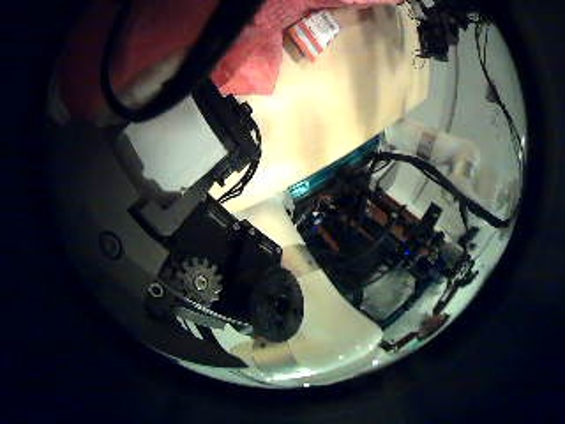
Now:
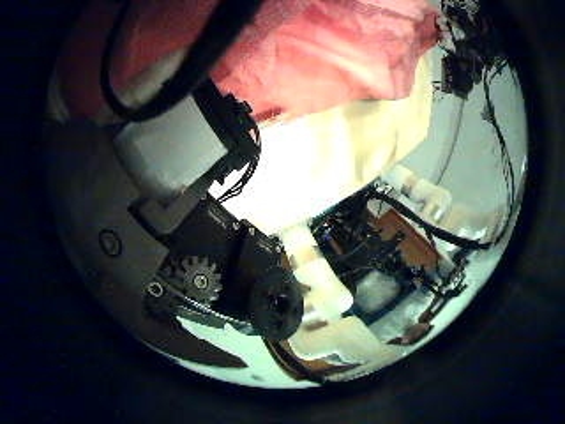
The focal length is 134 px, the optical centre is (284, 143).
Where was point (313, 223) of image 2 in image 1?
[296, 207]
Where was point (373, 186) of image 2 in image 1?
[378, 151]
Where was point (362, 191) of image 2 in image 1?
[363, 158]
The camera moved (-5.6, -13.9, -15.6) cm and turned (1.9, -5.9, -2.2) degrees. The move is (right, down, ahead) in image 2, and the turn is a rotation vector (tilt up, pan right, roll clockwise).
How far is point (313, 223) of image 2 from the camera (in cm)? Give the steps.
Match in image 1: (296, 207)
Lens distortion: too large to triangulate
Depth ≈ 46.4 cm
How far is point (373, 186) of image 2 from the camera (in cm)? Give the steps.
Match in image 1: (378, 151)
Lens distortion: too large to triangulate
Depth ≈ 50.1 cm
